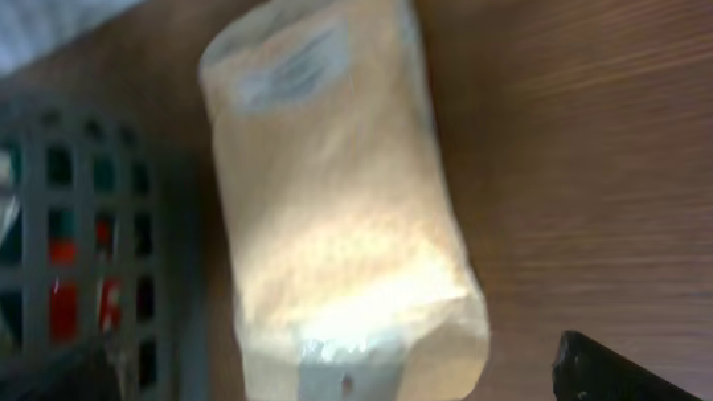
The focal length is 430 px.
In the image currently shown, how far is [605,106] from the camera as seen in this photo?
0.588 ft

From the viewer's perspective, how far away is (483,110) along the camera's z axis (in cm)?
20.3

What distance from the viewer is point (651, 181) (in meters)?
0.17

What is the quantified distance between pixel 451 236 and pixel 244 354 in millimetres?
153

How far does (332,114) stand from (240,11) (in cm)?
11.7

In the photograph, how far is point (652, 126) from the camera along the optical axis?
171 millimetres

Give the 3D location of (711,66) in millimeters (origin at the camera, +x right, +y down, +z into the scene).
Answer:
(134, -50, 164)

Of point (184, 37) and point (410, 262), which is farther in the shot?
point (184, 37)

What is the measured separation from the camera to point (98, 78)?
35.2 cm

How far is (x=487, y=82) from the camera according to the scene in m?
0.20

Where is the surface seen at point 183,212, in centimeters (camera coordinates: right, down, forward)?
(-11.1, 0.8, 27.1)

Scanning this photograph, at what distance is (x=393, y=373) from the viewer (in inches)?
8.30

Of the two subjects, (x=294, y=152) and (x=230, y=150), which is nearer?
(x=294, y=152)

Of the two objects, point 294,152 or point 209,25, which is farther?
point 209,25

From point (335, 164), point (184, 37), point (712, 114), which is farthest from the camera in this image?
point (184, 37)

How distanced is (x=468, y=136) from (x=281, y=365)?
164mm

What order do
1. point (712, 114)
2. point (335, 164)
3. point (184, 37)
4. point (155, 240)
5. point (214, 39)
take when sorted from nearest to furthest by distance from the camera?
1. point (712, 114)
2. point (335, 164)
3. point (155, 240)
4. point (214, 39)
5. point (184, 37)

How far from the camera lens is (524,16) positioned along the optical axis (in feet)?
0.64

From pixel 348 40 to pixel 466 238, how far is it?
116 mm

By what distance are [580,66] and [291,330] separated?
0.19m

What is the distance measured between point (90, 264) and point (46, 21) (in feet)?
0.86

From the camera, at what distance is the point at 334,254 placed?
8.68 inches

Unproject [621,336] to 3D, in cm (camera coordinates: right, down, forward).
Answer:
(10.5, 5.4, 17.3)
